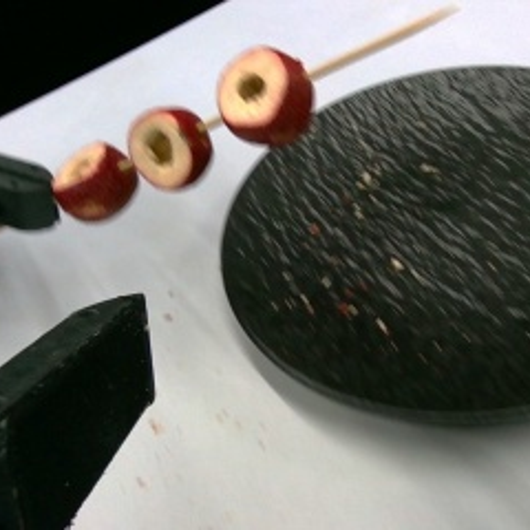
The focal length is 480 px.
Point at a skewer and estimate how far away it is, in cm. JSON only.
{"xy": [414, 27], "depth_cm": 36.6}
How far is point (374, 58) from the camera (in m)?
0.350
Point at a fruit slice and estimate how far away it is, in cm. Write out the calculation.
Location: (248, 113)
Edges: (265, 47), (265, 142)
Size in the image = 142 - 47 = 95 px
Physical size: about 3.2 cm
Distance = focal length * physical size / size in the image = 480 * 3.2 / 95 = 16.2 cm
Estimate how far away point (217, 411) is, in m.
0.194
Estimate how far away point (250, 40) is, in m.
0.417
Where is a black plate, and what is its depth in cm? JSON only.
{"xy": [489, 197], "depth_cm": 22.1}
